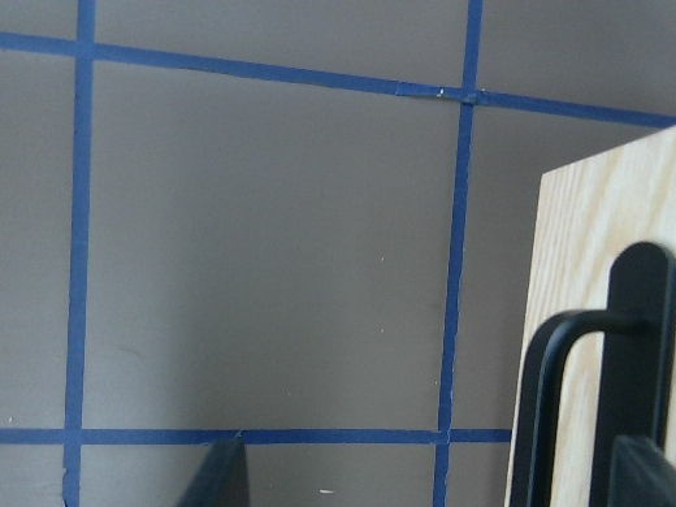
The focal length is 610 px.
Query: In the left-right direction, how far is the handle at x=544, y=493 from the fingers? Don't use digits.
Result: right by thirty-five millimetres
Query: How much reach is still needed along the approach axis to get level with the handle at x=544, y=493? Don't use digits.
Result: seventeen millimetres
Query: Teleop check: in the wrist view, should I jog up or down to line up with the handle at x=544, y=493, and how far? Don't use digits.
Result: down by nineteen millimetres
